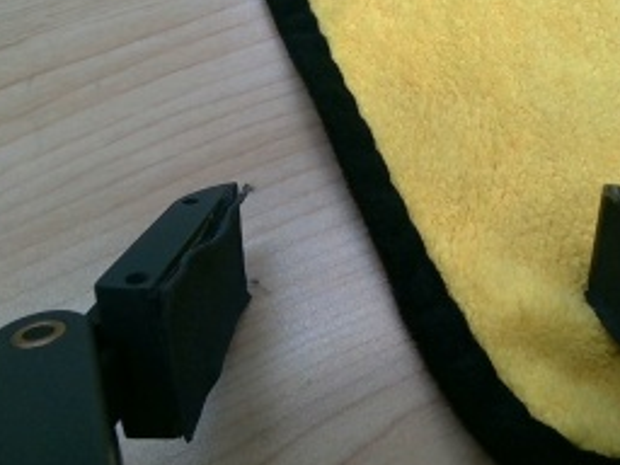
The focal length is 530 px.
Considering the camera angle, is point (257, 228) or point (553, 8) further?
point (553, 8)

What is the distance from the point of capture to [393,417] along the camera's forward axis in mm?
96

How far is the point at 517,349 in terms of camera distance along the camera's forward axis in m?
0.099

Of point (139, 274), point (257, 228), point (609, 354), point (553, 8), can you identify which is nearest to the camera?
point (139, 274)

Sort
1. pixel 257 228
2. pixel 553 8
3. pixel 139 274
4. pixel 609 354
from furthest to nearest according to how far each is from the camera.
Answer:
pixel 553 8 → pixel 257 228 → pixel 609 354 → pixel 139 274

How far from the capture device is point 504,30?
5.24 inches

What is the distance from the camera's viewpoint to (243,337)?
0.345 ft

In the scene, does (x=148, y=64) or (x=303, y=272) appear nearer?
(x=303, y=272)

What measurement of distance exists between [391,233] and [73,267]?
0.218 feet

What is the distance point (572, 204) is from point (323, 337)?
0.202 feet

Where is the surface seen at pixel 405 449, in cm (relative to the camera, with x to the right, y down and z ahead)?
(1.7, 3.9, 9.4)

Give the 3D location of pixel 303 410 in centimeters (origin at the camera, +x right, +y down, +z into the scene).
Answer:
(-0.1, 3.3, 9.8)

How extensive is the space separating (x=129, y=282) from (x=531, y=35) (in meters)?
0.118

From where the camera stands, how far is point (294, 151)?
0.401ft

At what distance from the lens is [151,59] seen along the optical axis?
0.138m

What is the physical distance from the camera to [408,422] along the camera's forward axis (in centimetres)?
9.6

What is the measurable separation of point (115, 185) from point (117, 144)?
0.011 m

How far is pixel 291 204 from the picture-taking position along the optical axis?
4.59 inches

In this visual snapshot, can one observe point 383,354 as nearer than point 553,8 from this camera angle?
Yes

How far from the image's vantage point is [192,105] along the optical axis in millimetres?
130

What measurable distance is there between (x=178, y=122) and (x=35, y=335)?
0.234 ft

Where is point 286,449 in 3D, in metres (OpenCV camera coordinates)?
(-0.004, 0.039, 0.096)

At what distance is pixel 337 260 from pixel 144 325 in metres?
0.050
